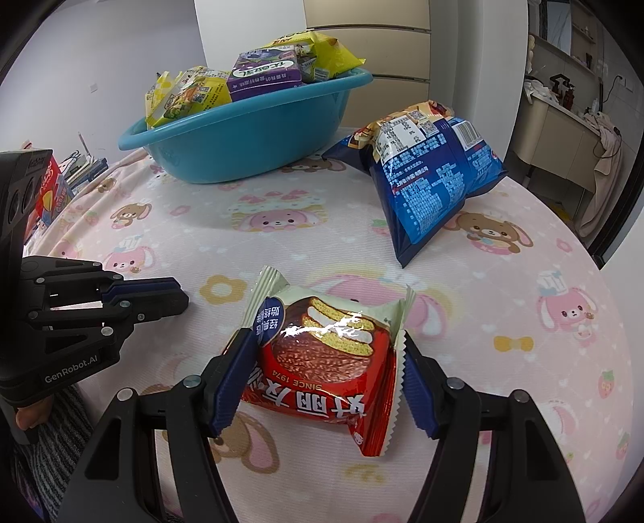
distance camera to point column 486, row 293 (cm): 14.4
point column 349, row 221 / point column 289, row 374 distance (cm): 13.4
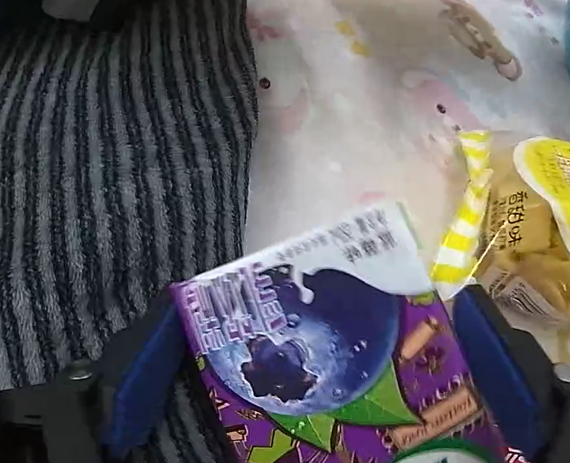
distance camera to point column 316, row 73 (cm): 20.4
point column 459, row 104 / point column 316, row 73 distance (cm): 8.5
